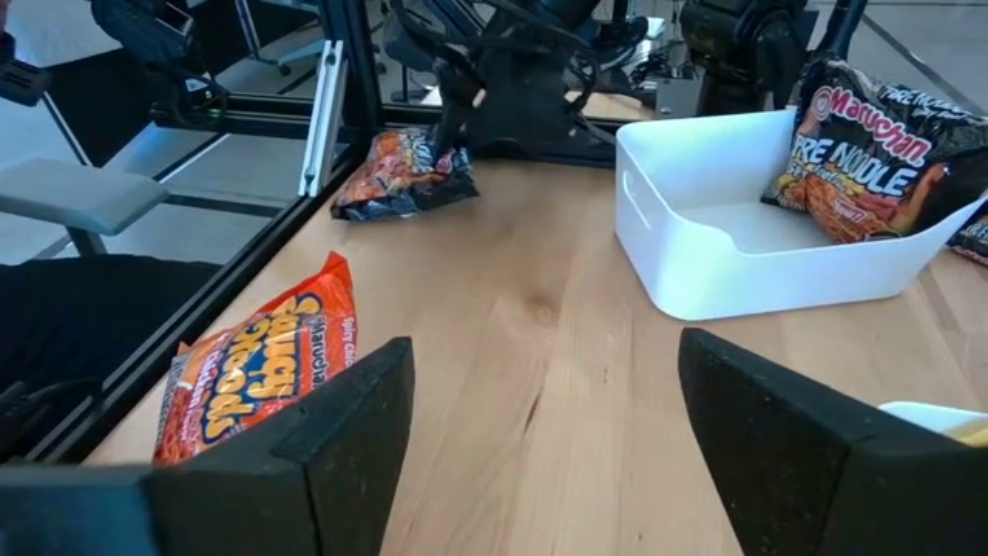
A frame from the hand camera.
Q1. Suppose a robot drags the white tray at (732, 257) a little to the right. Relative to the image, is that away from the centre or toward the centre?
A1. Away from the centre

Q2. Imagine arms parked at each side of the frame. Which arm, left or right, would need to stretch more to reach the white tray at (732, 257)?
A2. Left

